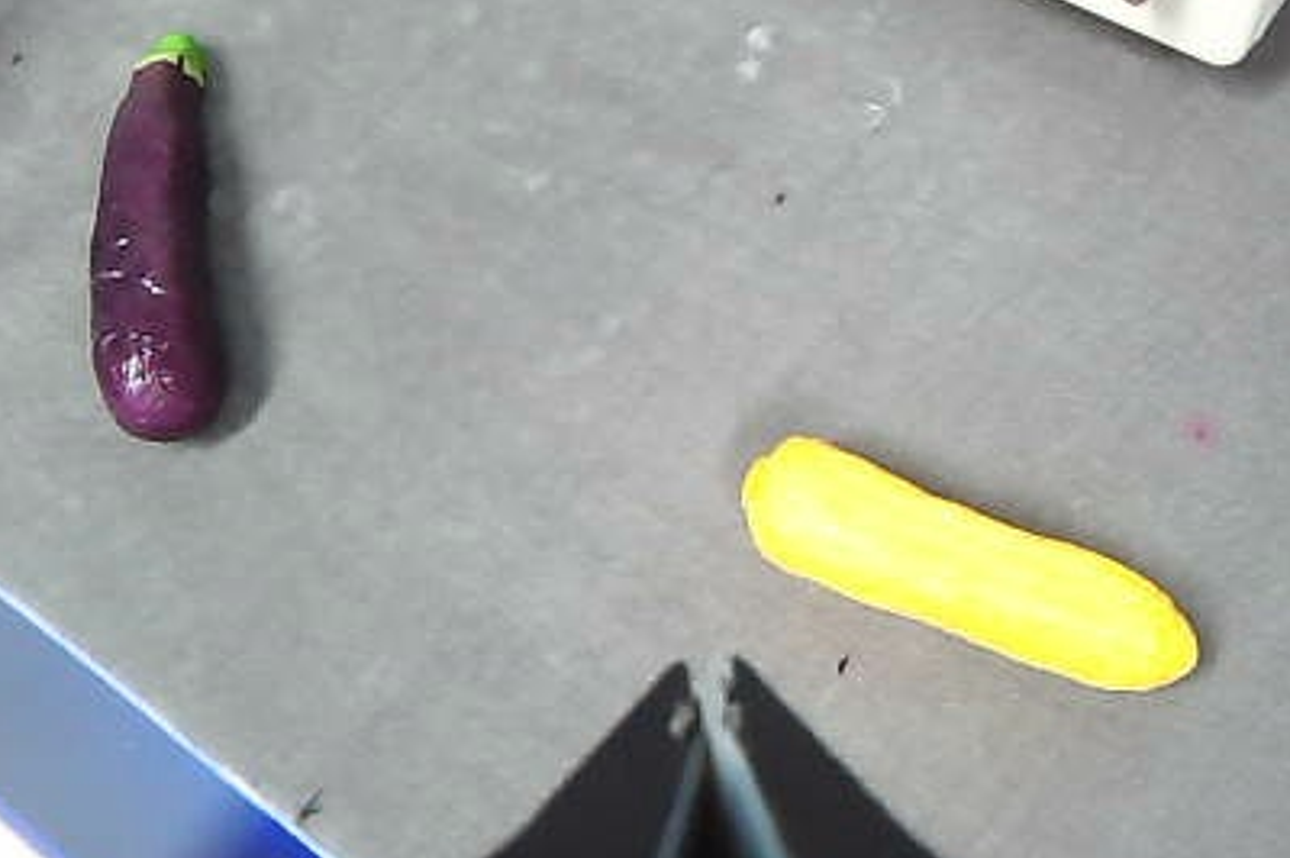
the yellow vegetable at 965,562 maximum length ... 135 mm
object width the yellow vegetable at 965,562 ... 34 mm
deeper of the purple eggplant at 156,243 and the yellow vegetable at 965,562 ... the purple eggplant
